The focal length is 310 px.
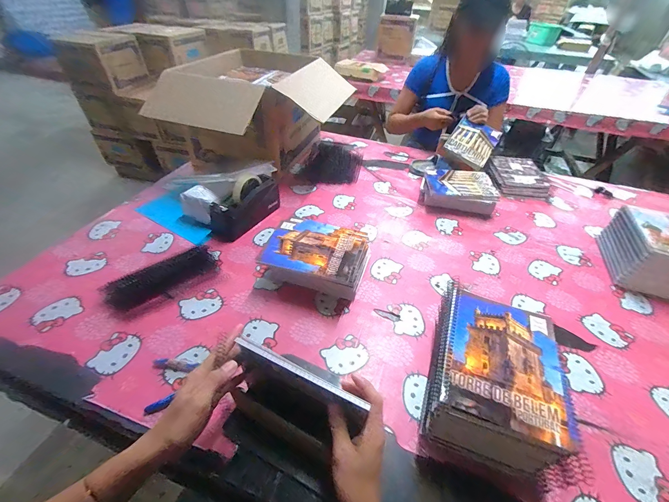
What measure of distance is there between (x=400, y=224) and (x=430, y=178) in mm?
207

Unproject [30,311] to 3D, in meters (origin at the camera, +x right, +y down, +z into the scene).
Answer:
(-0.617, 0.123, 0.619)

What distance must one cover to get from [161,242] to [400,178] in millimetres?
779

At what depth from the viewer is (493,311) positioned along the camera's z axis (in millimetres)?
484

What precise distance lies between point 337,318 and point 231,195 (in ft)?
1.407

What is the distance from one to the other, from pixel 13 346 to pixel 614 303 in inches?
48.49

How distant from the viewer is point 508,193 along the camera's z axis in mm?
1020

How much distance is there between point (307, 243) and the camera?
2.207 ft

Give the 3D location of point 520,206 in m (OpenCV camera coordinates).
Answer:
(0.603, -0.143, 0.988)

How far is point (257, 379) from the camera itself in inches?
21.12

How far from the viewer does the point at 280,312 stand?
2.096 feet

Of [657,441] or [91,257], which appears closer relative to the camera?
[657,441]

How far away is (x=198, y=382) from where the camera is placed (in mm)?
367

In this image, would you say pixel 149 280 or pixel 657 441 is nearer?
pixel 657 441

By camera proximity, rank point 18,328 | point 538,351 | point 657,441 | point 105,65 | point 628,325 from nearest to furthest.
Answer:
point 538,351, point 657,441, point 18,328, point 628,325, point 105,65

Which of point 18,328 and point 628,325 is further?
point 628,325

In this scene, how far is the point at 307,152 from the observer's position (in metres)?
1.174

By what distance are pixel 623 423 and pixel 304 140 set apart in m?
1.131

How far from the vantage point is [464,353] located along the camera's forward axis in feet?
1.410

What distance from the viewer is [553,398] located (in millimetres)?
387

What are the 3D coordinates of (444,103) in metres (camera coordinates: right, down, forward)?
(0.458, -0.614, 1.271)

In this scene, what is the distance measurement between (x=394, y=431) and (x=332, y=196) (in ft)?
2.259

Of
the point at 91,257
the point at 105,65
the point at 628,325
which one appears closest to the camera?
the point at 628,325
